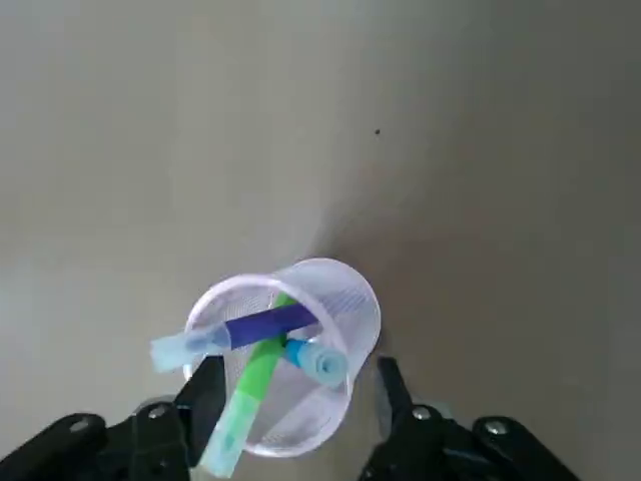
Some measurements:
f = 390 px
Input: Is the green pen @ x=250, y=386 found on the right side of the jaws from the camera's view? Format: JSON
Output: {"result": false}
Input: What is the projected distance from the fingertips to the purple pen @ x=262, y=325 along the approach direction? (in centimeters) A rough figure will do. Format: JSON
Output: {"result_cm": 5}
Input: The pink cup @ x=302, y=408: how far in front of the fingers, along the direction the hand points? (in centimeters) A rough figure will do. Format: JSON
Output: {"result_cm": 5}
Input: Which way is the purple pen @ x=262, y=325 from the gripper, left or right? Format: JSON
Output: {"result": "left"}
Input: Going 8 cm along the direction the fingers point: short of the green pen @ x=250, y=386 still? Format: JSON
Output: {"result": false}
